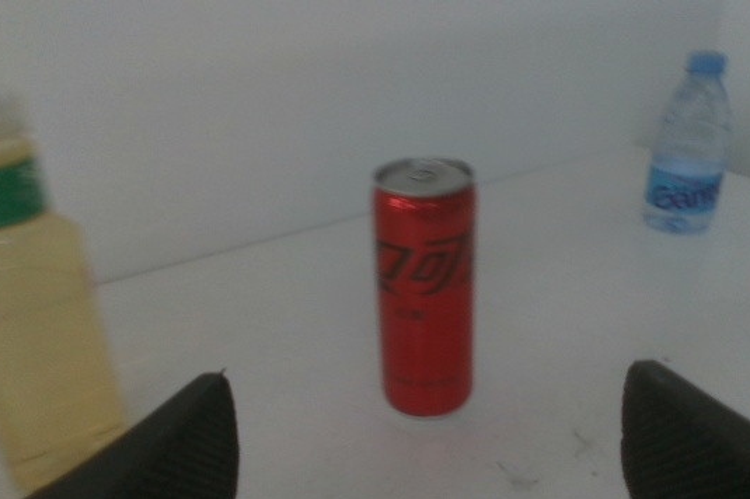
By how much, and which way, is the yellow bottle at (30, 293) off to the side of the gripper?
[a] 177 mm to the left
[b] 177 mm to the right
a
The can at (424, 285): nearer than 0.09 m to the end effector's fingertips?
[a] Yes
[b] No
b
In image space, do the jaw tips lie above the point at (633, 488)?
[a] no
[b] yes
b
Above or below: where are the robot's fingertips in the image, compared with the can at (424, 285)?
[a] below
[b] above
a
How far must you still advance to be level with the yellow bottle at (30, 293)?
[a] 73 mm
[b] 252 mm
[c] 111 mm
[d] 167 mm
d
